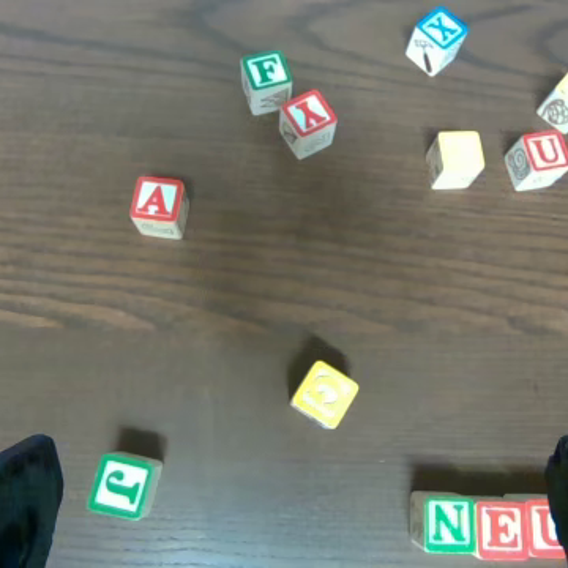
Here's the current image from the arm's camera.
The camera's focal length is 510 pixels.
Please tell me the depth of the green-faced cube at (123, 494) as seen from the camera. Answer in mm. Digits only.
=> 283
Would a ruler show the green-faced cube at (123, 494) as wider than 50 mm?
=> No.
